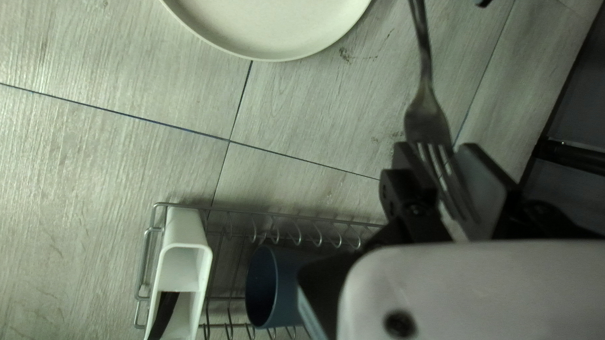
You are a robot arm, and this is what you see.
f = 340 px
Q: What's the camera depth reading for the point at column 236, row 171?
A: 393 mm
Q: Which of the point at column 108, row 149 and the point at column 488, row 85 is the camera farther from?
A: the point at column 488, row 85
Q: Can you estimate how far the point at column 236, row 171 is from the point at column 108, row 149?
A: 132 mm
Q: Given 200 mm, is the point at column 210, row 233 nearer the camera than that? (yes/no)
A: no
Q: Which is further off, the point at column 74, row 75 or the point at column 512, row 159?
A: the point at column 512, row 159
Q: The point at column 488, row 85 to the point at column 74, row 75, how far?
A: 495 mm
